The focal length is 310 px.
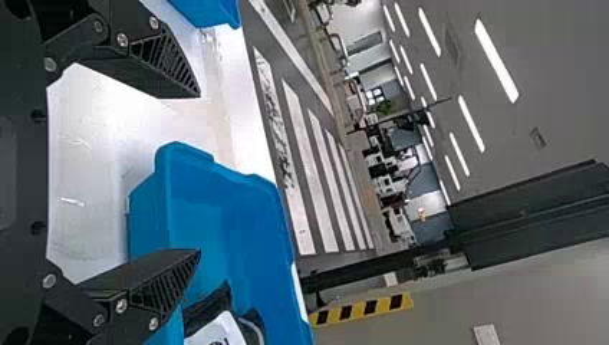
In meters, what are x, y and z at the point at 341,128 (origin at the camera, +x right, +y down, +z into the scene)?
(0.739, -0.989, 7.287)

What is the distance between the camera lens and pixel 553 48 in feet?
9.696

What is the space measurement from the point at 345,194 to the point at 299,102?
178.6cm

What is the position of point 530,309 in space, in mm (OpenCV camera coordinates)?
(1375, 862, 1920)

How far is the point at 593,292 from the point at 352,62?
707.3 centimetres

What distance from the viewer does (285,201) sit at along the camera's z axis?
8.975ft

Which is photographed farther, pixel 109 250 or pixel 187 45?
pixel 187 45

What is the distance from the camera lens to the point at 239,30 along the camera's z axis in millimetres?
794

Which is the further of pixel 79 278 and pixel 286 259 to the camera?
pixel 286 259

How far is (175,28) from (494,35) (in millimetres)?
4603

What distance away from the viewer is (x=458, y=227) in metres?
1.533

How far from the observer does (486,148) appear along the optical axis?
5.886 m

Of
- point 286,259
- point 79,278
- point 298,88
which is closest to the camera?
point 79,278

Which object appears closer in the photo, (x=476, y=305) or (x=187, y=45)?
(x=187, y=45)

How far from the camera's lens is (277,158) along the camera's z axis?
9.466 ft

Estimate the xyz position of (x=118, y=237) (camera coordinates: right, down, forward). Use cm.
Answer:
(-17.8, 6.2, 28.8)

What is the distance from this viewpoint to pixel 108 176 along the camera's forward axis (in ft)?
0.987

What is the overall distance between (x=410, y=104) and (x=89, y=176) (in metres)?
8.066

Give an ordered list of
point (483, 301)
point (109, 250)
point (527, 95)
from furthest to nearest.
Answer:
1. point (527, 95)
2. point (483, 301)
3. point (109, 250)

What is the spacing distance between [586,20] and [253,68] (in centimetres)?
282.4

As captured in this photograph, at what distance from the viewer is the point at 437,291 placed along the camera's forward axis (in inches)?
83.46

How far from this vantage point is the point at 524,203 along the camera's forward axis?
146.9cm

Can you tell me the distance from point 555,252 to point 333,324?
161.5 centimetres
